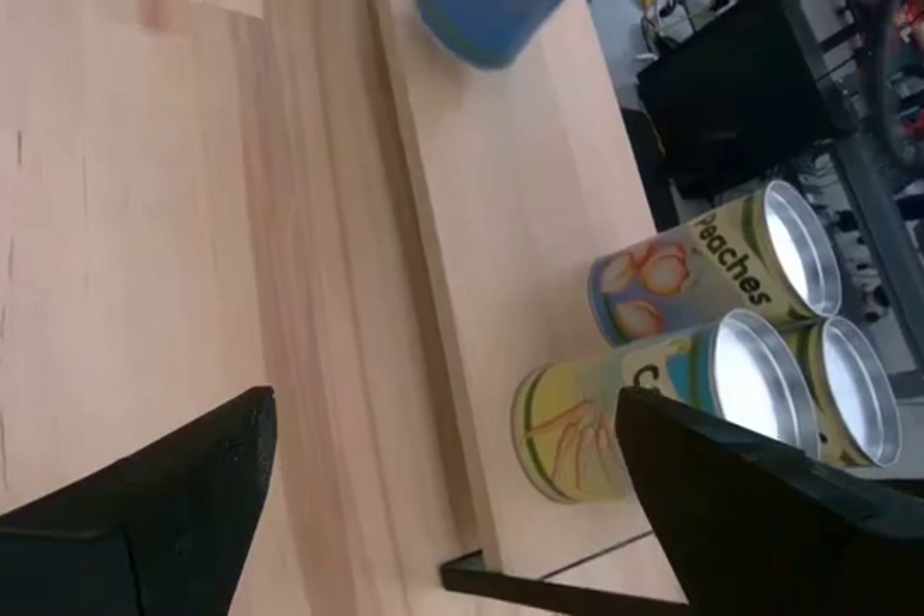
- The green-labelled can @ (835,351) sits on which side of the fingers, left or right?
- Right
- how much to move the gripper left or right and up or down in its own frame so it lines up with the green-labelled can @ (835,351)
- 7.2in right, 1.8in down
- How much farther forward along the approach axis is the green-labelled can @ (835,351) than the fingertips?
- 5.0in
